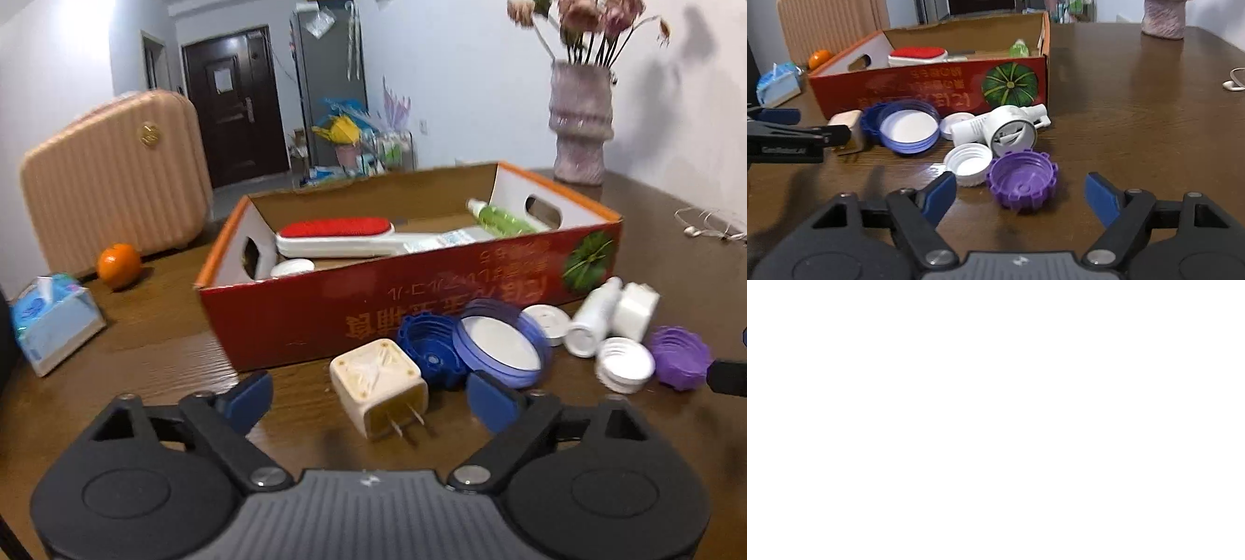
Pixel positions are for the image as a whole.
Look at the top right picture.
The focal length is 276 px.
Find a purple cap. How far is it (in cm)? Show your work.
Location: (1023, 183)
Endpoints: (989, 187), (1057, 175)
Size in pixels = √((1057 - 989)² + (187 - 175)²) = 69 px
Physical size ≈ 5.0 cm
Depth = focal length · physical size / size in pixels = 276 · 5.0 / 69 = 20.0 cm
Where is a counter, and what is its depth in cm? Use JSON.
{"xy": [1151, 126], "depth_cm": 27.3}
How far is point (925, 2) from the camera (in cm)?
369.0
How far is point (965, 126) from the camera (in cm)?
24.9
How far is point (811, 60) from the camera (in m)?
0.498
